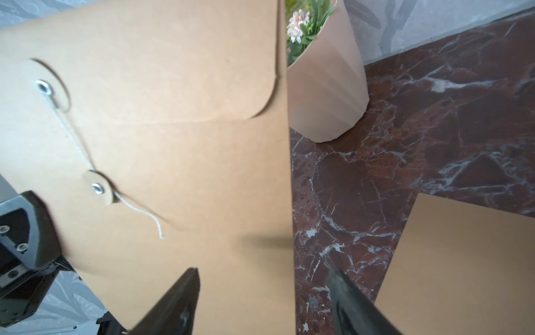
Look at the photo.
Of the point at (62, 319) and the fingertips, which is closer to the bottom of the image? The point at (62, 319)
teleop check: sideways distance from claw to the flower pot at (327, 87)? Right by 10.1 cm
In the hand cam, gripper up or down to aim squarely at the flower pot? Up
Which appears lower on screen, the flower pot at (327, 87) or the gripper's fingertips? The gripper's fingertips
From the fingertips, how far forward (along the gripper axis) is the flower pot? About 25.2 cm
